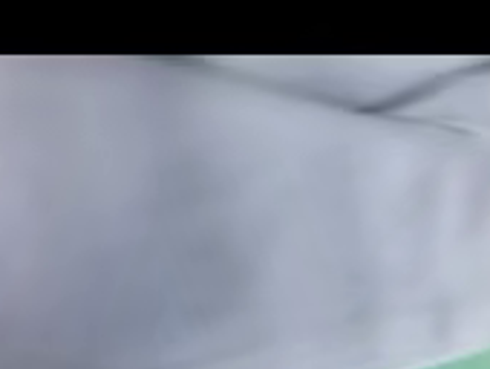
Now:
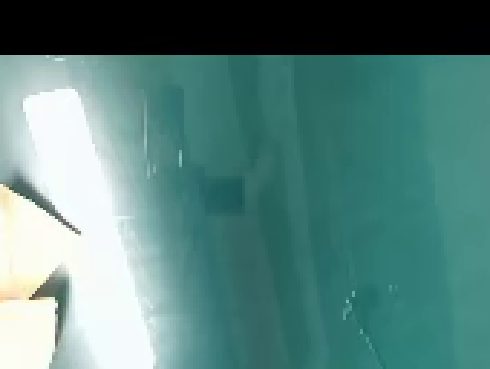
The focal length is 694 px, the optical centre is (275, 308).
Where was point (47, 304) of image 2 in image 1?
out of view
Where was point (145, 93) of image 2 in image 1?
out of view
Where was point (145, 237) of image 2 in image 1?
out of view
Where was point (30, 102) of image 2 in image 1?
out of view
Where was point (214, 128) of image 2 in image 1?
out of view
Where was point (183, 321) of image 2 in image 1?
out of view
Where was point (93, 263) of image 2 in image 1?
out of view
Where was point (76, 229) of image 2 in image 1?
out of view
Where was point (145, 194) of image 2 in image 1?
out of view
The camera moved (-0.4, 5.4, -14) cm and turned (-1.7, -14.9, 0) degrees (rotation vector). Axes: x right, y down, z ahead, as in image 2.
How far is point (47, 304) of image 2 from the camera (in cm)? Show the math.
Match in image 1: out of view, so can't triangulate
Depth: about 36.2 cm
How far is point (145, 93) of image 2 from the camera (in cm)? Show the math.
Match in image 1: out of view, so can't triangulate
Depth: about 35.9 cm
